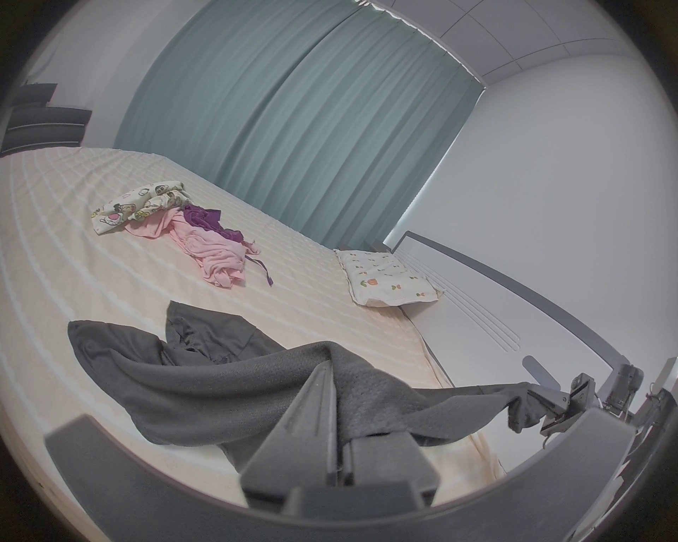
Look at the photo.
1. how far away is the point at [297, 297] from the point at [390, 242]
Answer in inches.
49.4
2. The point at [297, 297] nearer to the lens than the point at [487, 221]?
Yep.
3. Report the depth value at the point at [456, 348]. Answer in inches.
23.6
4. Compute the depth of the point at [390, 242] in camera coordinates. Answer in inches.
63.0
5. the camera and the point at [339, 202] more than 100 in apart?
Nope.
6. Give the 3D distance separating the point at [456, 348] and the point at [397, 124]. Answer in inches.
69.6
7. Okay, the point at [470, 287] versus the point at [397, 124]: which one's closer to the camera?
point at [470, 287]
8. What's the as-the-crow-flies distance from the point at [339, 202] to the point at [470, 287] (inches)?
49.2
